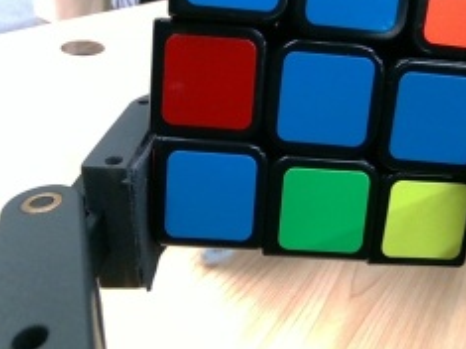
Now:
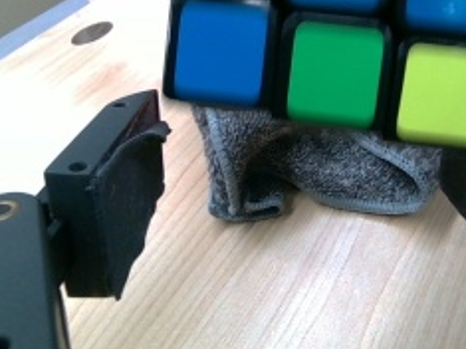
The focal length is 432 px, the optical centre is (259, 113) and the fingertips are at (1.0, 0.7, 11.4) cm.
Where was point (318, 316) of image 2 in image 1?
[301, 345]
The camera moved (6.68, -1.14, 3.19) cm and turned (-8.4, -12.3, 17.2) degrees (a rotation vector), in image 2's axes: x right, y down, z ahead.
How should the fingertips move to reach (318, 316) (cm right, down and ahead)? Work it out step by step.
Same point in image 1: (301, 345)
Lens distortion: small
With the camera's turn undone = (301, 345) rotated by (8.4, 12.3, -17.2) degrees = (450, 245)
Shift in x = 450 - 318 = 132 px
Pixels from centre = 450 - 259 = 191 px
Depth = (focal length * move right - pixels from centre * move ahead) / shift = (432 * 6.68 - 191 * 3.19) / 132 = (2885.76 - 609.29) / 132 = 2276.47 / 132 = 17.2 cm
Right of the camera = (x - centre x) * depth / focal length = (318 - 259) * 17.2 / 432 = 2.3 cm
Down from the camera = (y - centre y) * depth / focal length = (316 - 113) * 17.2 / 432 = 8.1 cm
From the fingertips = (right, down, depth) - fingertips = (2.3, 8.1, 17.2) - (1.0, 0.7, 11.4) = (1.3, 7.4, 5.8) cm
Is that point where the fingertips would close? no
